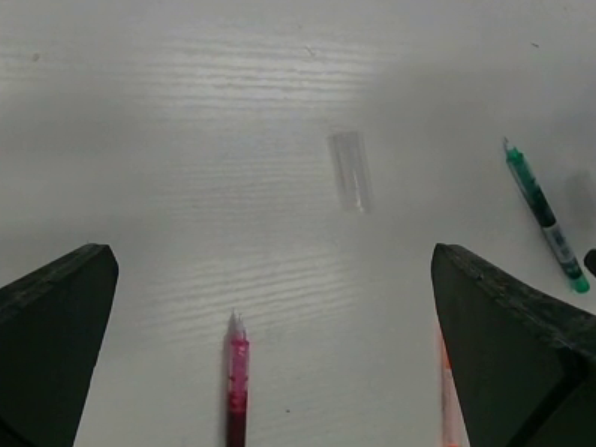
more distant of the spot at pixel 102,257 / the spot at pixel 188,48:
The spot at pixel 188,48
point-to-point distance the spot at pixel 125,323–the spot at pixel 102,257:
12.6 centimeters
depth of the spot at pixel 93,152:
24.2 centimeters
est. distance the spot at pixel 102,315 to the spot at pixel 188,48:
14.7 centimeters
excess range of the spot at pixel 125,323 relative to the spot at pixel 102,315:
11.7 centimeters
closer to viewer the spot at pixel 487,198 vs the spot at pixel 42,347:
The spot at pixel 42,347
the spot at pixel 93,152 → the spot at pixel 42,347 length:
14.8 centimeters
